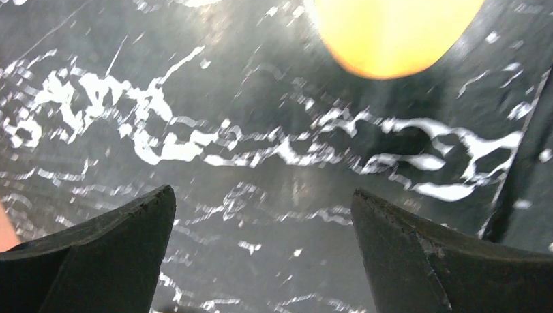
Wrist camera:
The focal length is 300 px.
From the camera's viewpoint, the closer of the spot at pixel <168, 228> and the spot at pixel <301, 232> is the spot at pixel <168, 228>.
The distance from the spot at pixel <213, 146> to the spot at pixel <101, 290> is 11 cm.
Measured in 3D, the distance from the spot at pixel <453, 172> to the spot at pixel <61, 226> is 32 cm.
The spot at pixel <127, 129> is at a depth of 20 cm.
From the viewpoint of this photo, the spot at pixel <61, 226> is 27 cm away.
The direct distance between the spot at pixel <168, 228> and the spot at pixel <127, 129> works out to 9 cm.
